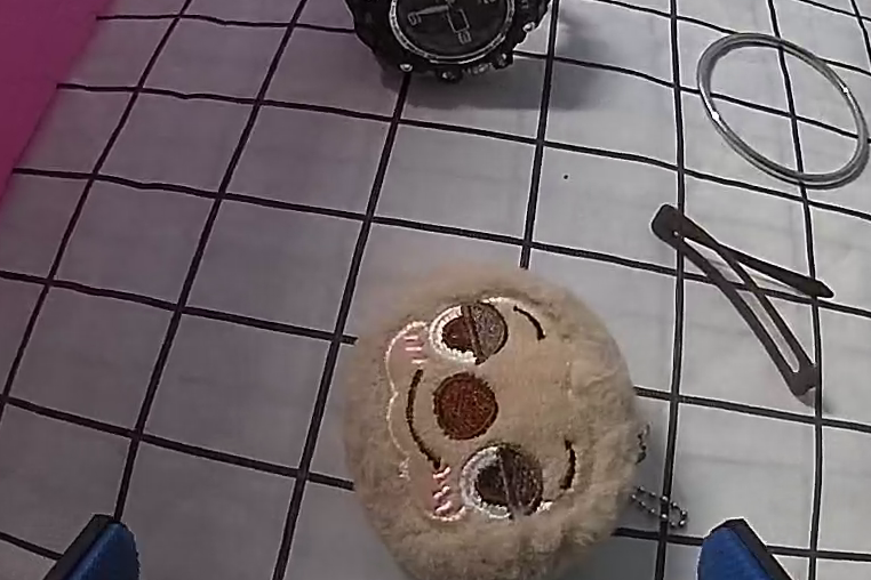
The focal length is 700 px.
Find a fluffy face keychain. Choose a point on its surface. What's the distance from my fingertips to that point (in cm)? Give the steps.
Where the fingertips would meet: at (419, 509), depth ≈ 13.1 cm
Fluffy face keychain: at (492, 431), depth ≈ 14.0 cm
Ahead = object depth - fingertip depth = 14.0 - 13.1 = 0.9 cm
Right of the fingertips ≈ 1.5 cm
Down from the fingertips ≈ -1.4 cm
Distance = sqrt(ahead^2 + right^2 + down^2) = sqrt(0.9^2 + 1.5^2 + (-1.4)^2) = 2.2 cm
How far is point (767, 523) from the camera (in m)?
0.17
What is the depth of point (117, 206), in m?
0.21
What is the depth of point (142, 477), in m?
0.17
